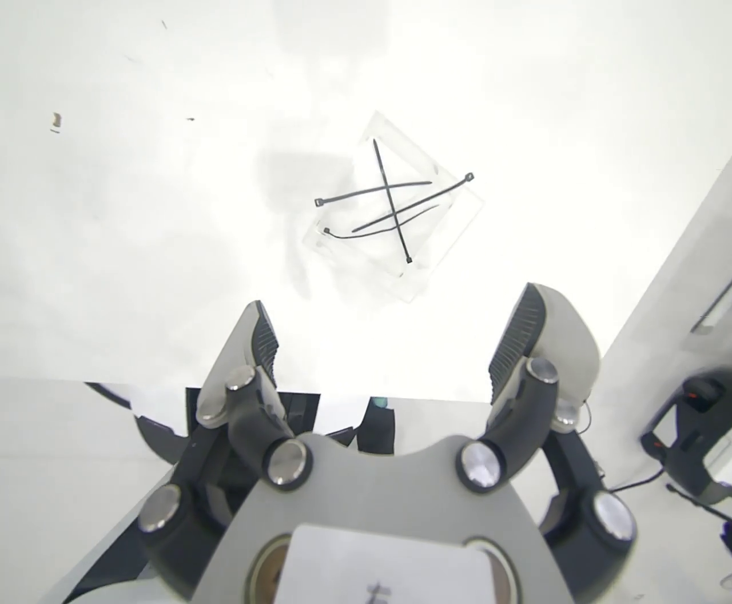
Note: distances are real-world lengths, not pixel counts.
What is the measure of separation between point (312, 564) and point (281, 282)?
205 mm

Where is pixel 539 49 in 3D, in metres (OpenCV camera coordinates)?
(0.108, -0.166, 0.181)

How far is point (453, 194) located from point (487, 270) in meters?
0.08

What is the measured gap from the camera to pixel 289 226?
0.21 meters

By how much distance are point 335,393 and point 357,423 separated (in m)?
0.57

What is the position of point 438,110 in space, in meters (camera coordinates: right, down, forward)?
(0.038, -0.127, 0.188)

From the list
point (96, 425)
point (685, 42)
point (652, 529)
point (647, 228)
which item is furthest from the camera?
point (652, 529)

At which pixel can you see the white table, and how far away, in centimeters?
(161,218), 19.1 centimeters

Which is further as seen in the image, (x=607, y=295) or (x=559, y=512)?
(x=607, y=295)

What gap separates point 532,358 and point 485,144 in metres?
0.18

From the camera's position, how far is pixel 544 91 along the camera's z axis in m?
0.19

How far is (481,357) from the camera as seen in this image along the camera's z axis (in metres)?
0.29

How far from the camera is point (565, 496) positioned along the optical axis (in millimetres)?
67

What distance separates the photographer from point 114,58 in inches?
6.03

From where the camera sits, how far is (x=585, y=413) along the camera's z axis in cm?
145.0

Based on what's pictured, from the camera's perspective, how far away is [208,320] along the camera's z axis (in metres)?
0.23

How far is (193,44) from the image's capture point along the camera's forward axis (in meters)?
0.16

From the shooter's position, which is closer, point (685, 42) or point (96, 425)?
point (685, 42)

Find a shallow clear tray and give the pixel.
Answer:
(452, 231)
